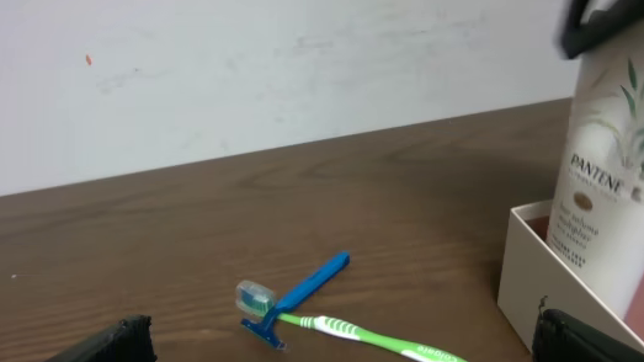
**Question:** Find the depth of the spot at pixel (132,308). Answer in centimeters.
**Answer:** 35.7 cm

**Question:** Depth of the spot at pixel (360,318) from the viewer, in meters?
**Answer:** 0.315 m

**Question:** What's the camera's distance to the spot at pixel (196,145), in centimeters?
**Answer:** 60.1 cm

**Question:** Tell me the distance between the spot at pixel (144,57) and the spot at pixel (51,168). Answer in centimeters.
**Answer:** 21.9 cm

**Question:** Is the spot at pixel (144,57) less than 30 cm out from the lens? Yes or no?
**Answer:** No

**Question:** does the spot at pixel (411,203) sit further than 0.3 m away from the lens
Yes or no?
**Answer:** Yes

